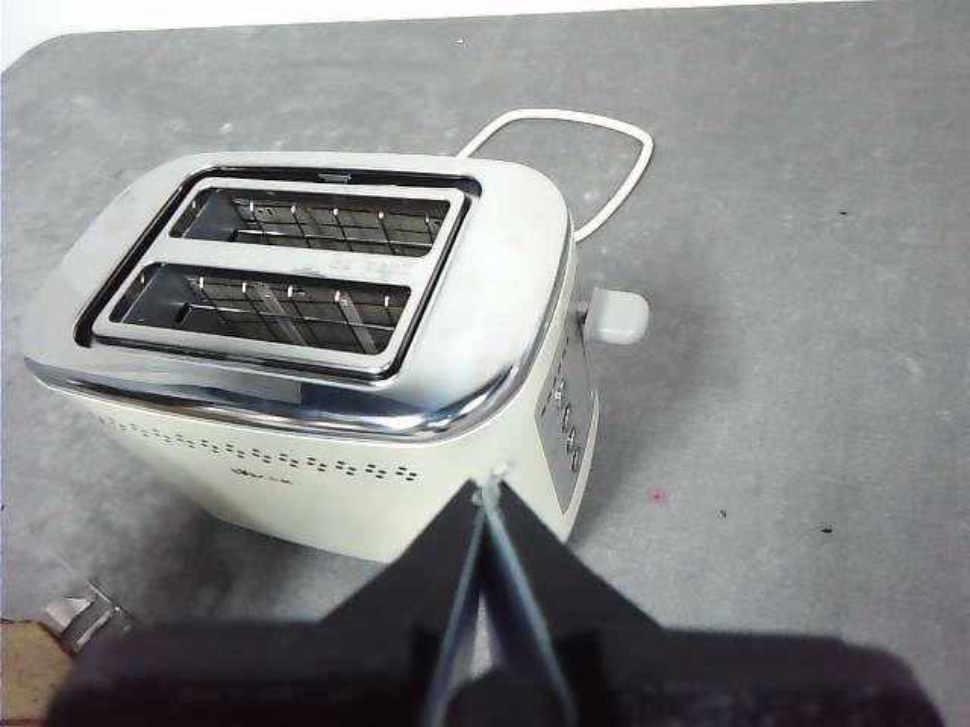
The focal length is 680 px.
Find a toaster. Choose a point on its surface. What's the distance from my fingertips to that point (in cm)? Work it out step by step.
Where the fingertips would meet: at (496, 493), depth ≈ 13.4 cm
Toaster: at (341, 379), depth ≈ 26.6 cm
Ahead = object depth − fingertip depth = 26.6 − 13.4 = 13.2 cm
Right of the fingertips ≈ -6.0 cm
Down from the fingertips ≈ -1.9 cm
Straight-line distance = √(ahead² + right² + down²) = √(13.2² + (-6.0)² + (-1.9)²) = 14.6 cm
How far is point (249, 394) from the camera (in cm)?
27.3
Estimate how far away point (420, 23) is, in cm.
79.5
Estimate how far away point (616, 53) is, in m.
0.68
